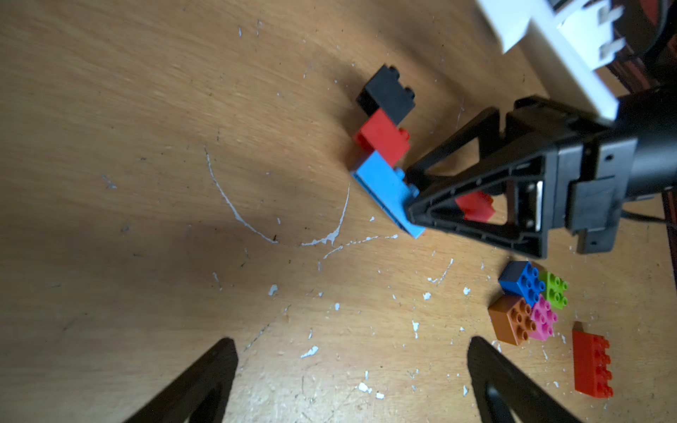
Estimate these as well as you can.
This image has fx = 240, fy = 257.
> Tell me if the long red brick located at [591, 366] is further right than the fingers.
yes
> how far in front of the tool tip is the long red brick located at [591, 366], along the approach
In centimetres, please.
about 10.7 centimetres
